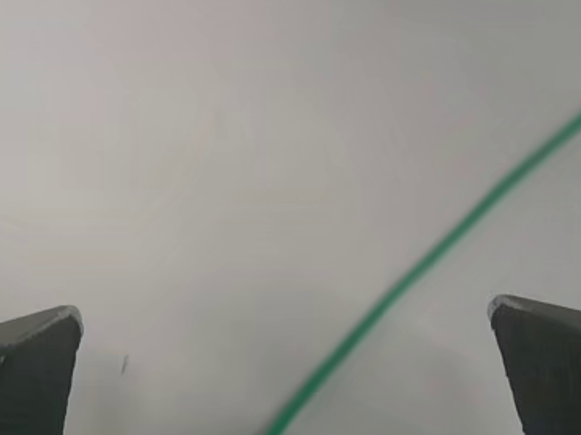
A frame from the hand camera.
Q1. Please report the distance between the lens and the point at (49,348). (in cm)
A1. About 8.5 centimetres.

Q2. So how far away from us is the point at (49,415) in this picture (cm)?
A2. About 8.3 centimetres.

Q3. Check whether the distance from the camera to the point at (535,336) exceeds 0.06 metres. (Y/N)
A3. Y.

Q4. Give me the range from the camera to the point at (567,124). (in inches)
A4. About 6.5 inches.

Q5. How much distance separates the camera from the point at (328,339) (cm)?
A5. About 14.0 centimetres.

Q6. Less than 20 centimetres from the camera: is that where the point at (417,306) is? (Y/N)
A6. Y.

